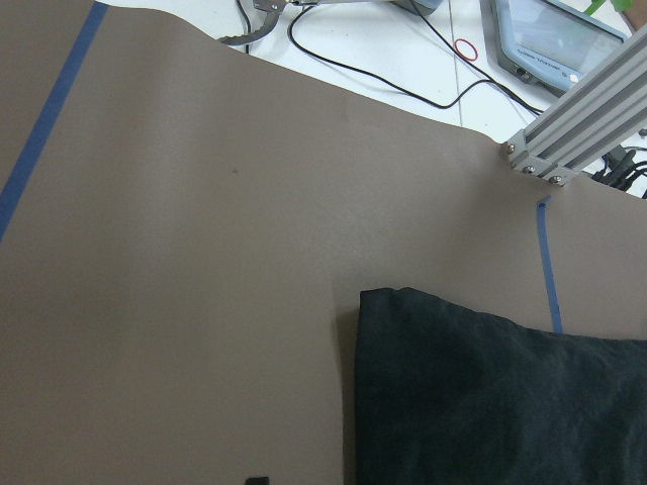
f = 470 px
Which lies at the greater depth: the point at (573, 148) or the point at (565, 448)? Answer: point at (573, 148)
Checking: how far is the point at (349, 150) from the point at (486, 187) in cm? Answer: 14
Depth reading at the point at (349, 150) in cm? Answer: 38
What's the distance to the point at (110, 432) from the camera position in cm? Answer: 24
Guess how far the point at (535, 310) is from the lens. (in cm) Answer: 38
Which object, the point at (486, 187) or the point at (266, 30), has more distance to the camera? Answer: point at (266, 30)
